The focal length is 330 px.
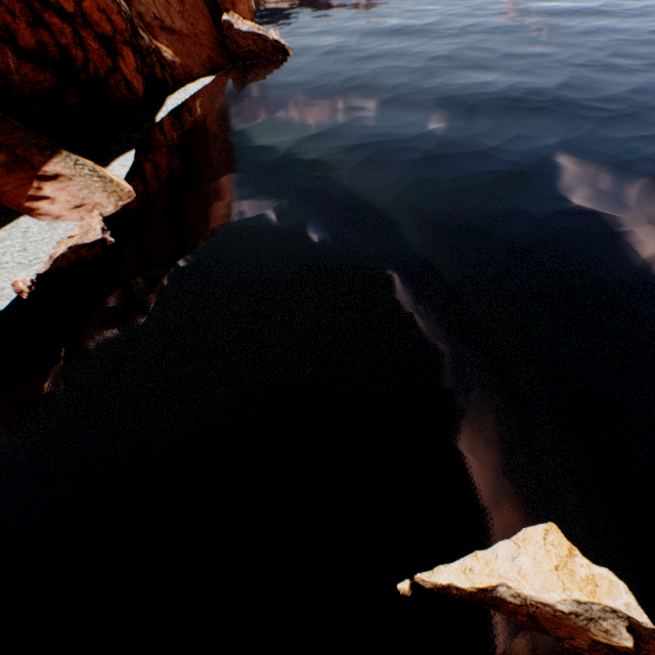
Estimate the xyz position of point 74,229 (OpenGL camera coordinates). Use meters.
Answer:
(-9.95, 3.84, -12.87)

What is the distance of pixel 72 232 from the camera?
1271 centimetres

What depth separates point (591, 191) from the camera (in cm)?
1338

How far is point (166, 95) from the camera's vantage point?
21688 millimetres

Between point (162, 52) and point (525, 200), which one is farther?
point (162, 52)

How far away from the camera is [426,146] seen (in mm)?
16312

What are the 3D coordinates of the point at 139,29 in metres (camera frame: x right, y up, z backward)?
(-11.33, 17.99, -19.75)

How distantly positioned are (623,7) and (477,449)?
2115 inches

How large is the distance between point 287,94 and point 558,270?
2032cm

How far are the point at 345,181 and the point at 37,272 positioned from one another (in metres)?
12.3

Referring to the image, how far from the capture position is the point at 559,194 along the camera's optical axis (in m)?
13.3

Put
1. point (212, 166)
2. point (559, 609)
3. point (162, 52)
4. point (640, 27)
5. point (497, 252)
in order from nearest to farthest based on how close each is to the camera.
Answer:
point (559, 609) → point (497, 252) → point (212, 166) → point (162, 52) → point (640, 27)

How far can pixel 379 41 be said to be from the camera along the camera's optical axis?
29641 millimetres

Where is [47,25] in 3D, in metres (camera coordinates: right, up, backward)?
(-13.51, 14.60, -15.81)

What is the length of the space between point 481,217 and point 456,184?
2474 mm

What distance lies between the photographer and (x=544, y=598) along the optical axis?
5.15 meters

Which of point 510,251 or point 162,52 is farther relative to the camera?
point 162,52

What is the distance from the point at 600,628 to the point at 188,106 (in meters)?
27.9

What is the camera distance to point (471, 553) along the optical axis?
607 cm

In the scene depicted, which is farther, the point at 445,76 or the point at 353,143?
the point at 445,76

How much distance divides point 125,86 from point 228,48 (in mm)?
11277

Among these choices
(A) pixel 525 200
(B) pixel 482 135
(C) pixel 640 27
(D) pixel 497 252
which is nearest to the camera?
(D) pixel 497 252

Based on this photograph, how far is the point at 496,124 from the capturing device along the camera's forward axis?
58.3ft
